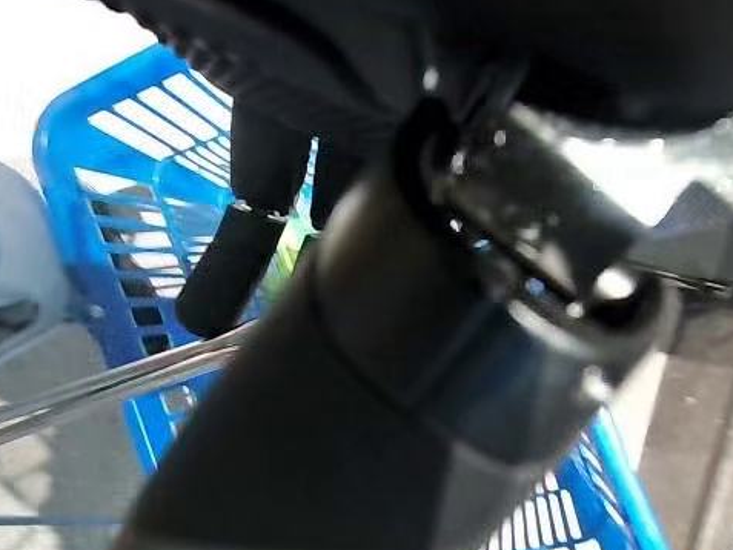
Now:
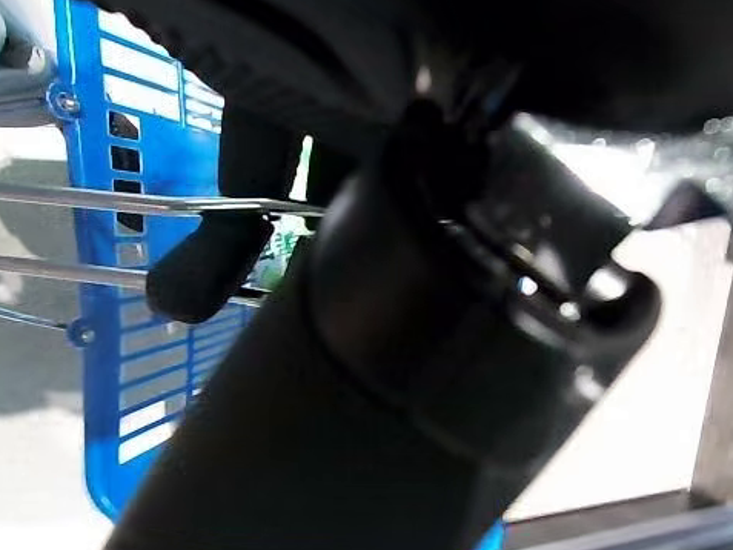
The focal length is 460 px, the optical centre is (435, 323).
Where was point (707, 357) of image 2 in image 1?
[632, 445]
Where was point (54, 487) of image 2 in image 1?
out of view
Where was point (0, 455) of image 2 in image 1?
out of view
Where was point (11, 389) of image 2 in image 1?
out of view
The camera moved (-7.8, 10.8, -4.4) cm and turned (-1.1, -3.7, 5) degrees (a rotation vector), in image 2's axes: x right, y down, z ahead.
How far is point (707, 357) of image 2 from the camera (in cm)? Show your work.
Same point in image 1: (632, 445)
Lens distortion: small
With the camera's turn undone = (632, 445) rotated by (1.1, 3.7, -5) degrees = (677, 420)
Parallax in y = 420 − 357 = 63 px
Pixels from centre = 420 − 323 = 97 px
Depth = (focal length × move down − pixels from centre × move ahead) ÷ parallax = (460 × 10.8 − 97 × (-4.4)) ÷ 63 = (4968 − (-426.8)) ÷ 63 = 5394.8 ÷ 63 = 85.6 cm
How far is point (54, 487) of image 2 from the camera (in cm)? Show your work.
Same point in image 1: out of view, so can't triangulate
Estimated depth ≈ 48.6 cm
